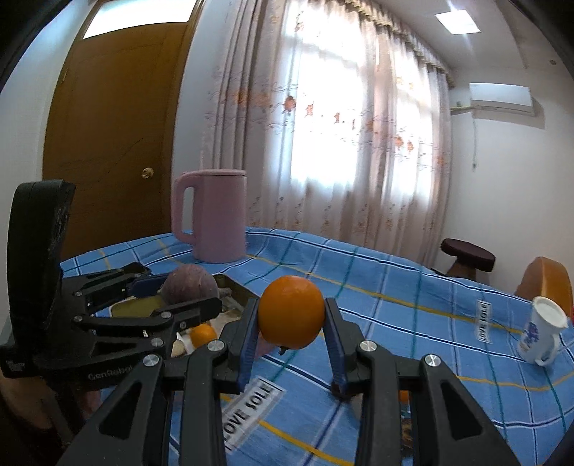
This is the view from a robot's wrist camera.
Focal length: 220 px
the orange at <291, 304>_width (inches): 1.3
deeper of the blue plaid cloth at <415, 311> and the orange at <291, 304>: blue plaid cloth
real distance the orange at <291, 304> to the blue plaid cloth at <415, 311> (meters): 0.351
